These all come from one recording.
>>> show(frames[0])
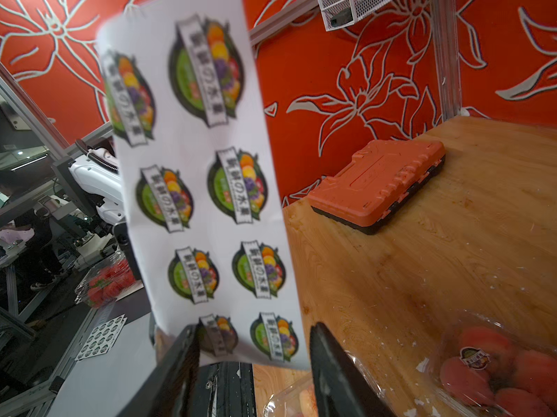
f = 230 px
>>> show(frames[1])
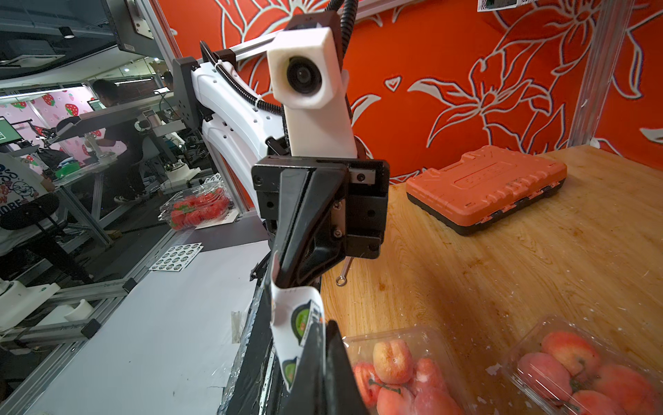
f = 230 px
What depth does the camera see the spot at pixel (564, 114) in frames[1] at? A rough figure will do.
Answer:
64 centimetres
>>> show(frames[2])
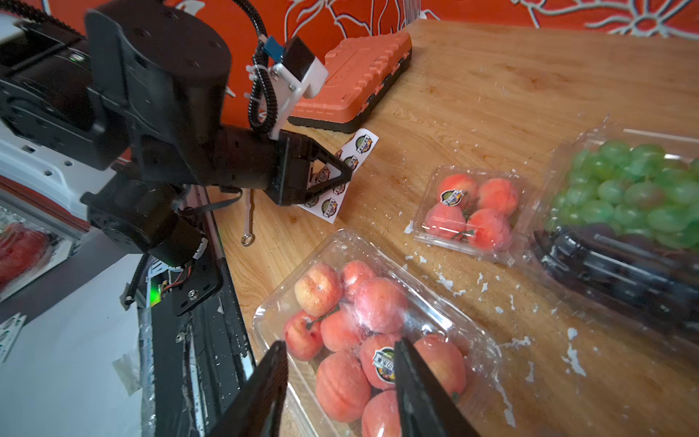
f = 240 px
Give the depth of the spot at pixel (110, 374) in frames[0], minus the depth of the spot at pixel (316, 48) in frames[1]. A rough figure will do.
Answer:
37 centimetres
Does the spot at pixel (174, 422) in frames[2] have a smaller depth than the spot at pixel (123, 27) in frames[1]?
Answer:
yes
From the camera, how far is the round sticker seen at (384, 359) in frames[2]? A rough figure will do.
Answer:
18 centimetres
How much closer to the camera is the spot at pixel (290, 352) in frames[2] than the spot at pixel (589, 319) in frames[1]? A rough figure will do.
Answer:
7 centimetres
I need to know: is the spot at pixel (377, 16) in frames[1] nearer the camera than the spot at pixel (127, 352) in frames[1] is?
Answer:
no
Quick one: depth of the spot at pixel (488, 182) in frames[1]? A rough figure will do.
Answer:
49 centimetres
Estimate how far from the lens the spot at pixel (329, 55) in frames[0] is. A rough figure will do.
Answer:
64 centimetres
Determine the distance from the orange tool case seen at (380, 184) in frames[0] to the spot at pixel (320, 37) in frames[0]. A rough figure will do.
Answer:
39 centimetres
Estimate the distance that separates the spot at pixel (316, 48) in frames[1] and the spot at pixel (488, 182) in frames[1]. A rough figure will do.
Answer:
51 centimetres
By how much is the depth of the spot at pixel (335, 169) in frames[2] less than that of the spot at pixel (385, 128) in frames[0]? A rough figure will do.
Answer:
47 centimetres
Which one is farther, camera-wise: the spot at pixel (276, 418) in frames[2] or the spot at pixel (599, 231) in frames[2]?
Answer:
the spot at pixel (599, 231) in frames[2]
